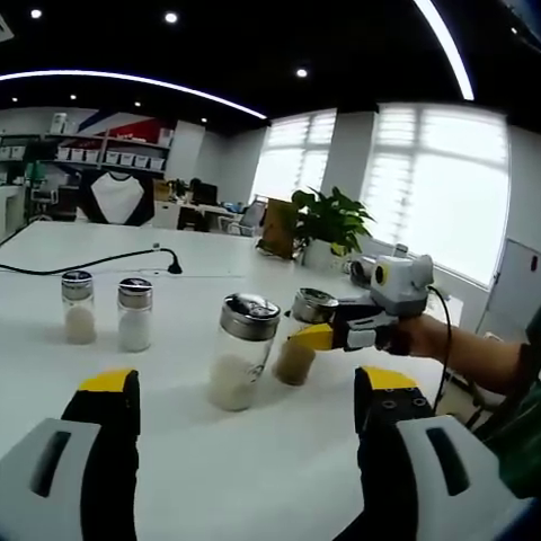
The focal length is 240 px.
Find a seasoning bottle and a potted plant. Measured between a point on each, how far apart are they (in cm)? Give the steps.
Seasoning bottle: pixel (249, 318), depth ~ 19.1 cm
Potted plant: pixel (329, 224), depth ~ 91.7 cm
Offset in the image plane ~ 39.4 cm
Depth offset = 91.7 - 19.1 = 72.6 cm
Total distance = sqrt(offset in the image plane**2 + depth offset**2) = sqrt(39.4**2 + 72.6**2) = 82.6 cm
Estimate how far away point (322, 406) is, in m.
0.25
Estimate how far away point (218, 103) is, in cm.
394.6
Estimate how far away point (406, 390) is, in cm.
7.4
